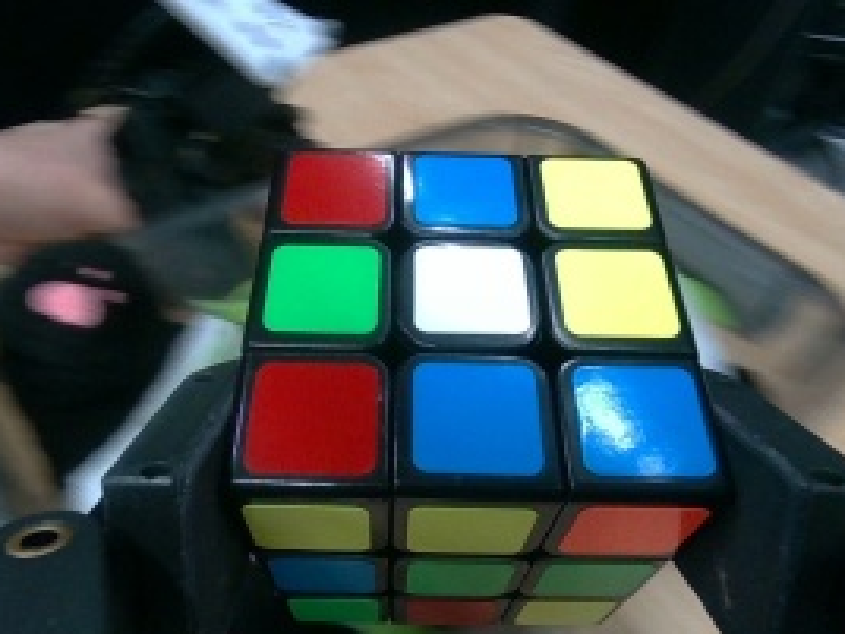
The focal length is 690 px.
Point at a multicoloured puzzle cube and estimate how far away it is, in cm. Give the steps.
Position in the image: (477, 468)
Endpoints: (244, 387), (701, 387)
Size in pixels = 701 − 244 = 457 px
Real size ≈ 5.8 cm
Depth = focal length × real size ÷ size in pixels = 690 × 5.8 ÷ 457 = 8.8 cm
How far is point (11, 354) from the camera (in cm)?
18.5
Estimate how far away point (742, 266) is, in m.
0.228
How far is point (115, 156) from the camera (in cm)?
28.7
